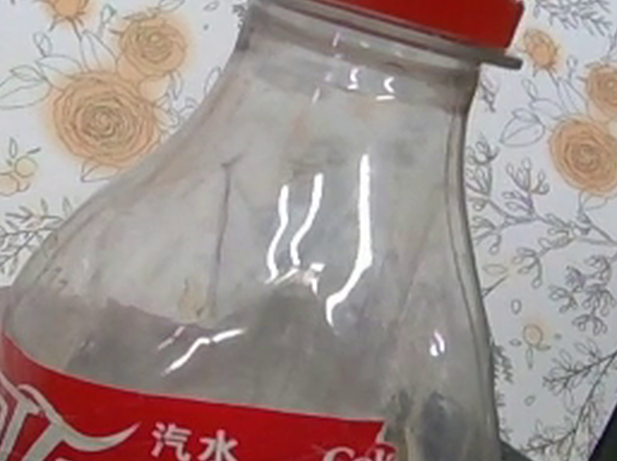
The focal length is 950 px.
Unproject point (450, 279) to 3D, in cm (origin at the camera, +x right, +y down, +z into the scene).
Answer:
(1.4, 0.5, 9.7)

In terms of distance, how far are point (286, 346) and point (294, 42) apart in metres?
0.029

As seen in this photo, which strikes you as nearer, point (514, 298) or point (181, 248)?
point (181, 248)

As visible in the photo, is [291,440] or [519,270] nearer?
[291,440]

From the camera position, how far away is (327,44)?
0.092 meters

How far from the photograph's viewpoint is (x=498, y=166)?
16.67 inches

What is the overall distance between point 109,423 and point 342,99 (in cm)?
3.8

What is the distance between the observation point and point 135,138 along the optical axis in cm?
36.6

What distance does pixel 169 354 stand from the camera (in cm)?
8.5

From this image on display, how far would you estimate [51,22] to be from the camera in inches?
14.68

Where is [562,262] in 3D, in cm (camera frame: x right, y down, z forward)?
(10.8, 1.4, 41.6)

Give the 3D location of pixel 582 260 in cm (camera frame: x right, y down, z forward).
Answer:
(11.7, 1.4, 41.9)

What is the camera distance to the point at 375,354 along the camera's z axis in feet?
0.292

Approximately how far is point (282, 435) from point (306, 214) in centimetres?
2.1

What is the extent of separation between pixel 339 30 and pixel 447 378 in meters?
0.035

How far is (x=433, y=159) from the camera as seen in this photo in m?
0.096

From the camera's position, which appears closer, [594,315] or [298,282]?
[298,282]

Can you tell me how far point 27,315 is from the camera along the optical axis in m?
0.092

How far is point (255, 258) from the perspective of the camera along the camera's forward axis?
8.8cm

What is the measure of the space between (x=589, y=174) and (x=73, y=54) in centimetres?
23.4

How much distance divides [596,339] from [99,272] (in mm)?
349
